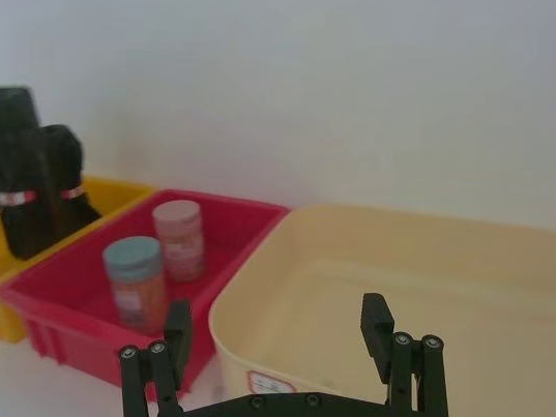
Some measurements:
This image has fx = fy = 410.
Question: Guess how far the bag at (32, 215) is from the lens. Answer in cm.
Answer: 37.1

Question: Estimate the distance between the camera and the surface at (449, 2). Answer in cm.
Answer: 34.2

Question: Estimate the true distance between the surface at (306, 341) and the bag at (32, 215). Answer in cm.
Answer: 28.2

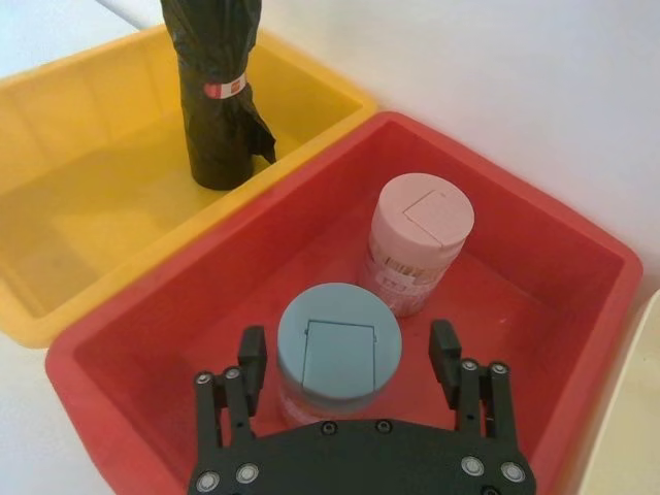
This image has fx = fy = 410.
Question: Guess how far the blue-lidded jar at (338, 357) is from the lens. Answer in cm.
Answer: 15.3

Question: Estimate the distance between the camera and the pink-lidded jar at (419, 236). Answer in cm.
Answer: 19.6

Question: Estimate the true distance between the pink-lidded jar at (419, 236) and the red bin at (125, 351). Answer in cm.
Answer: 14.6

